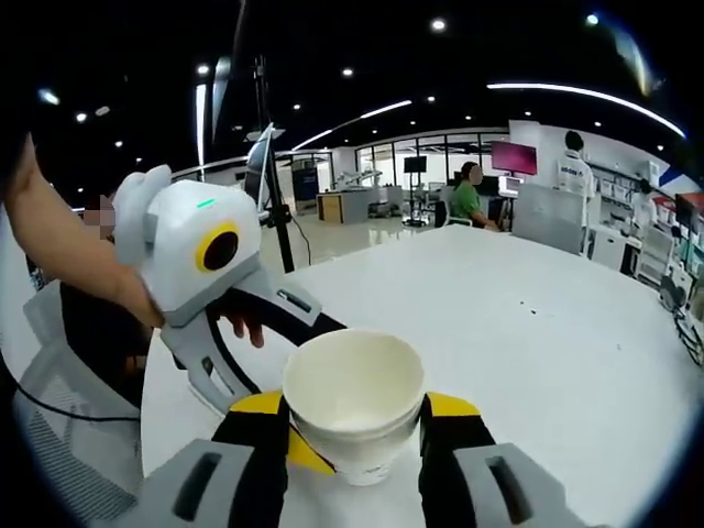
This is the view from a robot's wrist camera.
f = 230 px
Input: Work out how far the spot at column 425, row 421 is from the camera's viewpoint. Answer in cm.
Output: It's 9 cm away.
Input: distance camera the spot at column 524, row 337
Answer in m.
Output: 0.27 m from the camera.
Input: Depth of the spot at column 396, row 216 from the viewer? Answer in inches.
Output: Approximately 204 in.
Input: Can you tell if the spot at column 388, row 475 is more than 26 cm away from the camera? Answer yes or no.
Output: No
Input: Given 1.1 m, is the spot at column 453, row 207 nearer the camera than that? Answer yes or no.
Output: No
